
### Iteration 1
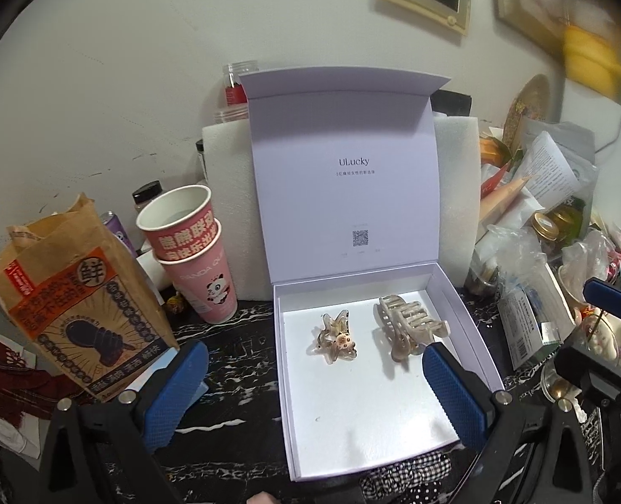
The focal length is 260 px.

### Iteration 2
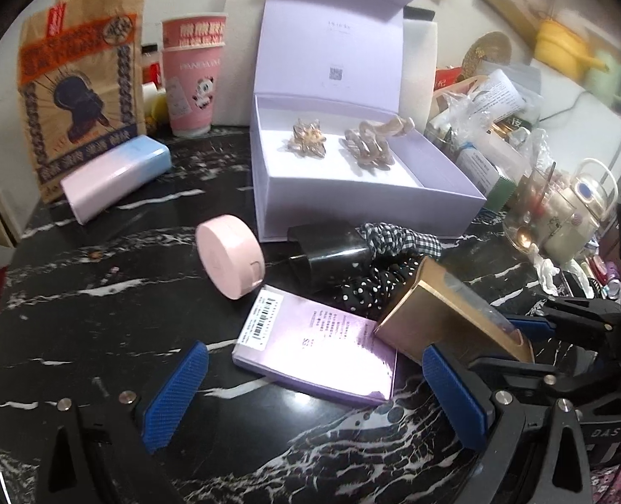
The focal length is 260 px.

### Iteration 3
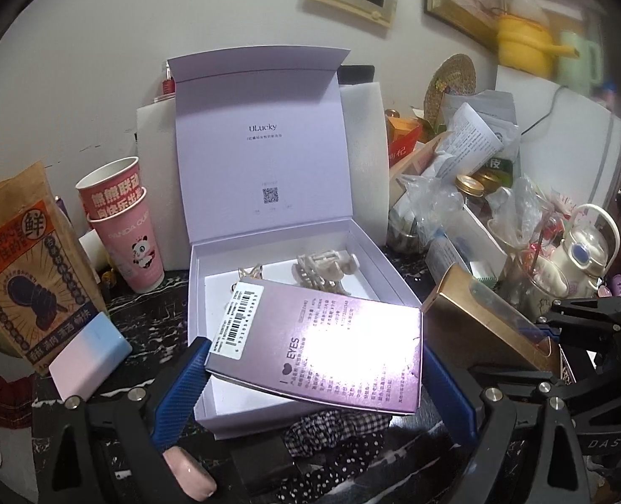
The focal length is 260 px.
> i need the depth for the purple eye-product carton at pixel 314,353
0.099 metres
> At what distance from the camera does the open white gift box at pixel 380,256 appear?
0.305 metres
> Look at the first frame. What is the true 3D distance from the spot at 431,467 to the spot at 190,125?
0.596 metres
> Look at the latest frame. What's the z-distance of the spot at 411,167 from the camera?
0.361 metres
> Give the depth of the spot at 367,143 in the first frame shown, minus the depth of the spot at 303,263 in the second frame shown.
0.118 metres
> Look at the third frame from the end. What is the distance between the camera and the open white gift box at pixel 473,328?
0.247 metres
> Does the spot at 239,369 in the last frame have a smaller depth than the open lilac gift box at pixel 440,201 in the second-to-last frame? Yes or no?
yes
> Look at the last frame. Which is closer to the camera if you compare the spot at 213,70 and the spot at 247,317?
the spot at 247,317
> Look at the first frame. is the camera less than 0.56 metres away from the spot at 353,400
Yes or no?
yes
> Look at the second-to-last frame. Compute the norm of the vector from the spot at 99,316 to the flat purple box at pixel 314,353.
0.149 metres
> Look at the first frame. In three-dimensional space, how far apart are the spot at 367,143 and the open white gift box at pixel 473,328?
0.248 metres
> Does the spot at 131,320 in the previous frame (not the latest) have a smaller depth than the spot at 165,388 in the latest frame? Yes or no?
no
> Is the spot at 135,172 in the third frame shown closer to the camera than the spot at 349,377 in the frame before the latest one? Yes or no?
no
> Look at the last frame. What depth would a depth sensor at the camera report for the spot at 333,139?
0.330 metres
